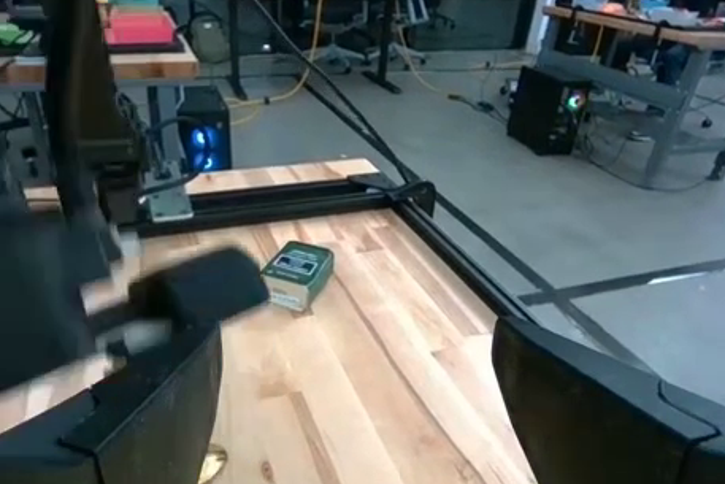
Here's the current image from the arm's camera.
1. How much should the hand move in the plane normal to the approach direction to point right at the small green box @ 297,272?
Move 37 millimeters left and 146 millimeters down.
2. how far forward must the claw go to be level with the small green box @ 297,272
That'd be 409 millimeters.
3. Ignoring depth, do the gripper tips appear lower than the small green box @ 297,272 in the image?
Yes.
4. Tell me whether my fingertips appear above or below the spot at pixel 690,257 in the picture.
The fingertips appear below the spot at pixel 690,257 in the picture.
